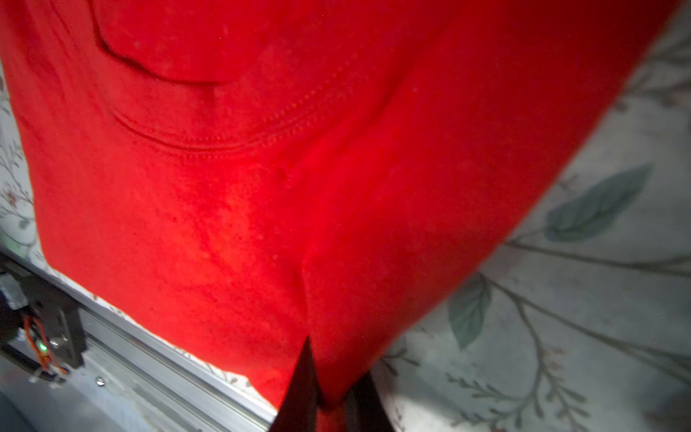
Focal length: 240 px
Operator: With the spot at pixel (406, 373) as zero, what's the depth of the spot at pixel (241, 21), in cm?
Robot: -2.8 centimetres.
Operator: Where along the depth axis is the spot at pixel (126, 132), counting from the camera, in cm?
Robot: 9.5 centimetres.
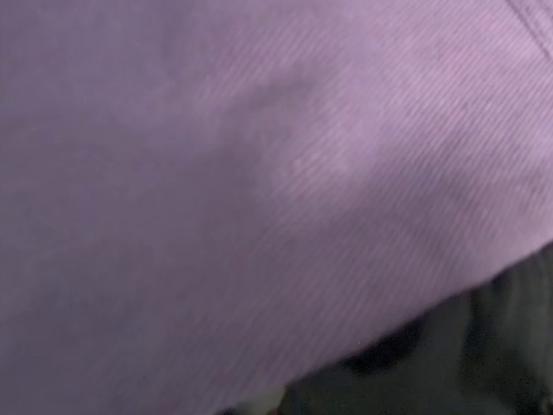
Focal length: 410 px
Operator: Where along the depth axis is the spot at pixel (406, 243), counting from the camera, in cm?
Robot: 7.0 centimetres.
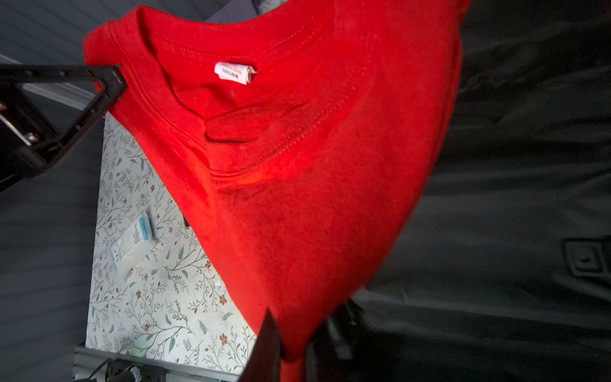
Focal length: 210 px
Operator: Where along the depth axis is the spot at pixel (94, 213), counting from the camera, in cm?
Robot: 72.0 centimetres.
